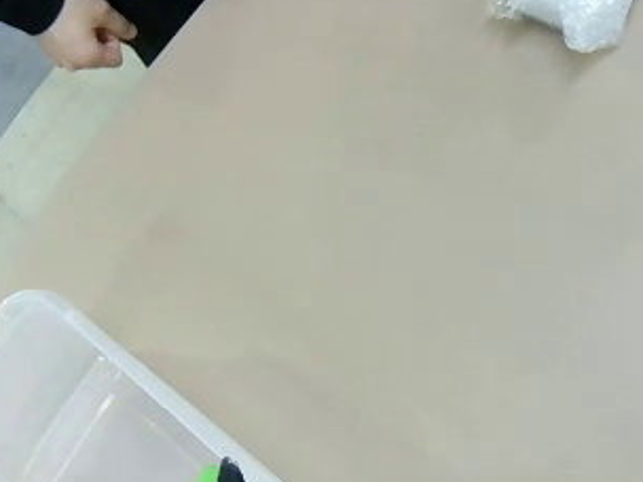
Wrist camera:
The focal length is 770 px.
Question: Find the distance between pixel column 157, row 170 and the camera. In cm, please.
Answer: About 57.0 centimeters

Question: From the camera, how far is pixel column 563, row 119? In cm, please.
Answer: About 48.4 centimeters

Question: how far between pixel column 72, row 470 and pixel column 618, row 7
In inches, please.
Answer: About 19.8 inches

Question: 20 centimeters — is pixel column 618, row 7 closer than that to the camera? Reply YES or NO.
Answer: NO

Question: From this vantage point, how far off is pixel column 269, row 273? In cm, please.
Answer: About 51.9 centimeters

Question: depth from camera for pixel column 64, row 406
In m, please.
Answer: About 0.532 meters

